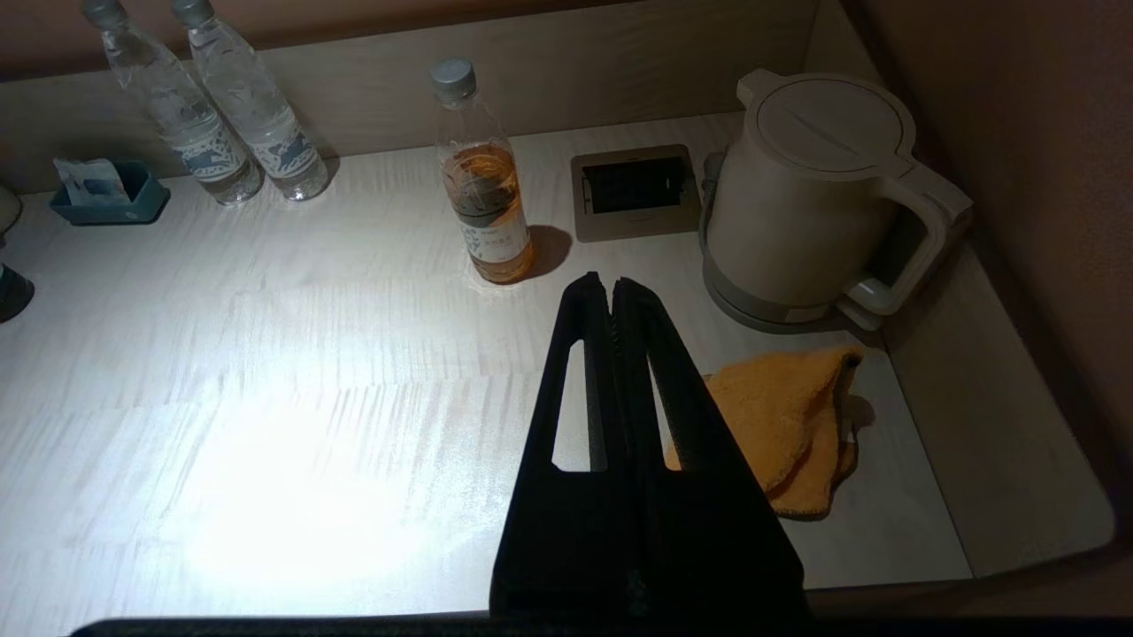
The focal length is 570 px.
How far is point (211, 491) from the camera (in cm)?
50.9
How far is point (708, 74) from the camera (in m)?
0.654
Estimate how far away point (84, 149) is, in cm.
70.2
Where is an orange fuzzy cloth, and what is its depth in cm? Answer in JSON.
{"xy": [776, 392], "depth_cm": 42.5}
